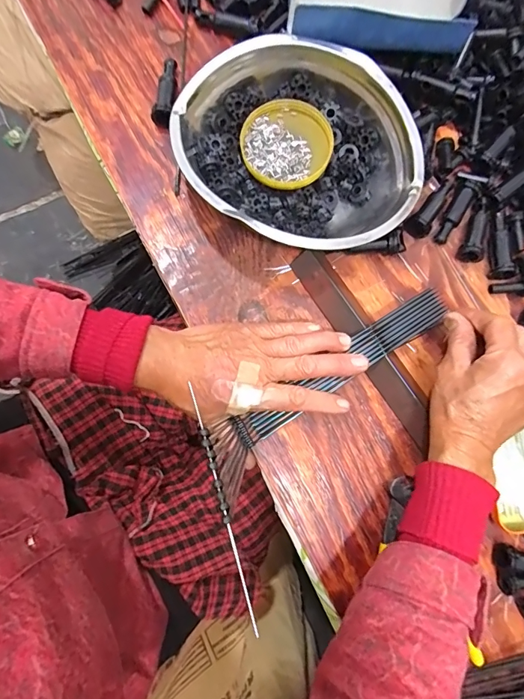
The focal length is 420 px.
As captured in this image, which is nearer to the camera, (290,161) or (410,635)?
(410,635)

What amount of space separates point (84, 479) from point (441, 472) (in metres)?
0.408

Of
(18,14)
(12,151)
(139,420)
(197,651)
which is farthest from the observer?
(12,151)

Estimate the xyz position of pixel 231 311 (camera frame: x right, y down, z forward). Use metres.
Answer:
(-0.028, -0.035, 0.391)

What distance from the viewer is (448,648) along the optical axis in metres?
0.267

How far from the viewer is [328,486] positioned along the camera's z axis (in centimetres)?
37.9

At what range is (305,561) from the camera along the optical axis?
39.0cm

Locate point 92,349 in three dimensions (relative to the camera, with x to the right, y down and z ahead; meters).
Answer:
(-0.129, 0.000, 0.318)

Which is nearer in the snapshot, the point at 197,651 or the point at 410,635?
the point at 410,635

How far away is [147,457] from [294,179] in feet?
1.353

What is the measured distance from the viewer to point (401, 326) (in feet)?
1.251

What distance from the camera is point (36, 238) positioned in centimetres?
118.2

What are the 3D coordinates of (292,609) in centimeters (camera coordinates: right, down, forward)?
(5.5, 47.5, 76.6)

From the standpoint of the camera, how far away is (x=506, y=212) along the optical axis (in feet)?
1.399

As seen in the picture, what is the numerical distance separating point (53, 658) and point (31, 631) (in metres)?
0.018

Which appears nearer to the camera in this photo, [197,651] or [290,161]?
[290,161]

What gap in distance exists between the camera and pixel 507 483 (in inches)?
15.57

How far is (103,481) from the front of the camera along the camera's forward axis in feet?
1.739

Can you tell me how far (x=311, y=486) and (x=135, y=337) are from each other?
20.2cm

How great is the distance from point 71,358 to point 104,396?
24.0 centimetres

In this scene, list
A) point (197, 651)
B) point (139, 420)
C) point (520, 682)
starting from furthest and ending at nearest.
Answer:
point (197, 651) → point (139, 420) → point (520, 682)

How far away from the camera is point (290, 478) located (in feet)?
1.232

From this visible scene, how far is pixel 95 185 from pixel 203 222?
742mm
